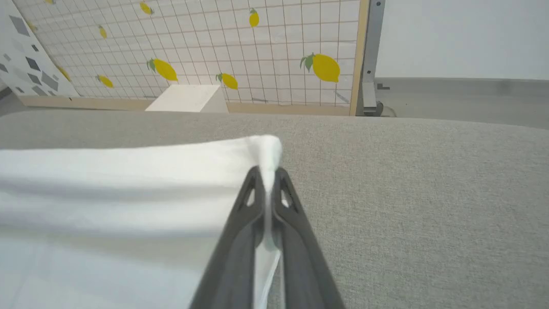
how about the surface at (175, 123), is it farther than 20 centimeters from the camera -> Yes
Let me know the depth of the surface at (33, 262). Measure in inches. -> That's 8.6 inches.
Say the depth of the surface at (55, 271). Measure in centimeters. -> Close to 21.2 centimeters.
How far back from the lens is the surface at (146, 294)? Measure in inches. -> The depth is 7.5 inches.
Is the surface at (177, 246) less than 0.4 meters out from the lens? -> Yes
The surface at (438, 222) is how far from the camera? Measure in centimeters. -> Maybe 21.4 centimeters.
